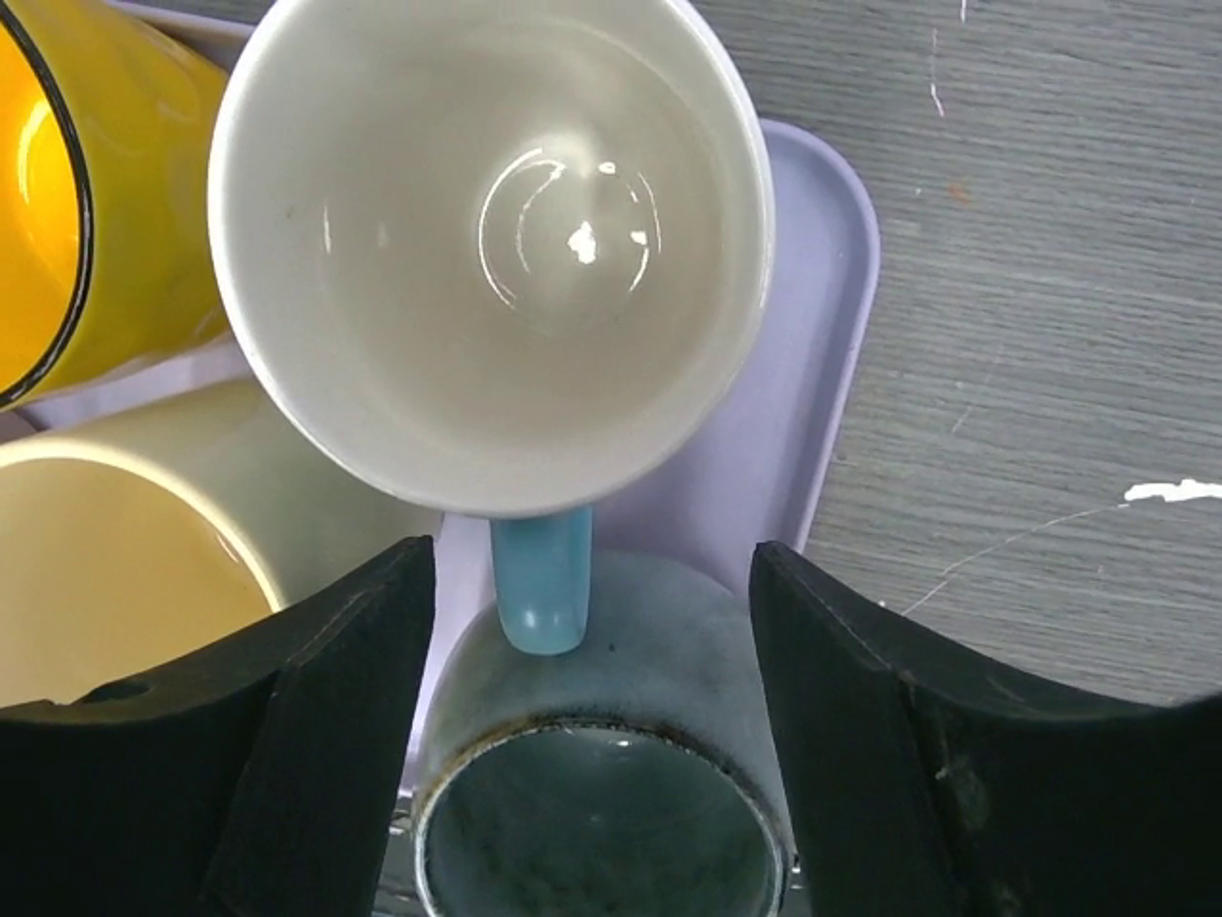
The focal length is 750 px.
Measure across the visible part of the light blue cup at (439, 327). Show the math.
Actual span ≈ 7.9 cm
Edges: (233, 327), (758, 327)
Span in the image = 758 − 233 = 525 px
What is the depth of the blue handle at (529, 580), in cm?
14.4
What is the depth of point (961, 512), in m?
0.22
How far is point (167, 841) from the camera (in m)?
0.06
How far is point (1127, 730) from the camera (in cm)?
4.4
